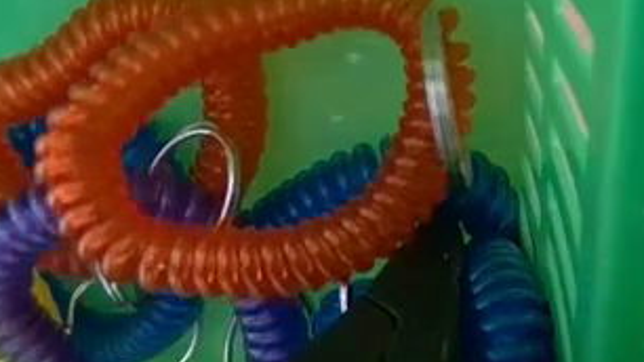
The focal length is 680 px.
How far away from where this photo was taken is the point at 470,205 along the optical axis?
0.10 metres

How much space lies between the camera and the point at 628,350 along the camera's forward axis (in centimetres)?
5.4

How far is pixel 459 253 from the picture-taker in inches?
3.50

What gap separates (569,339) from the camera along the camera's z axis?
69mm

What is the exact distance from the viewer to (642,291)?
0.05 m

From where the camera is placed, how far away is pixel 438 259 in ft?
0.28
